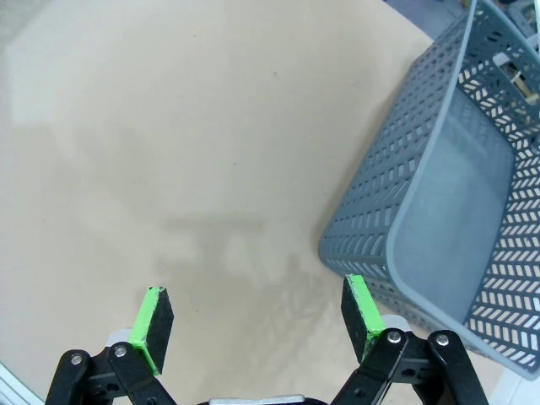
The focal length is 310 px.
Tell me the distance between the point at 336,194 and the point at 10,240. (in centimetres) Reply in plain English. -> Roughly 30.6 centimetres in a straight line.
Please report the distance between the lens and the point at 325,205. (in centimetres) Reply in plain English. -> Roughly 26.8 centimetres from the viewpoint.
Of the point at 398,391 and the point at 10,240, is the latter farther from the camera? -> nope
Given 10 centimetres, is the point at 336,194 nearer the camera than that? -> nope
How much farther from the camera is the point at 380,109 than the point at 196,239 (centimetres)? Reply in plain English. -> Looks like 5.0 centimetres.
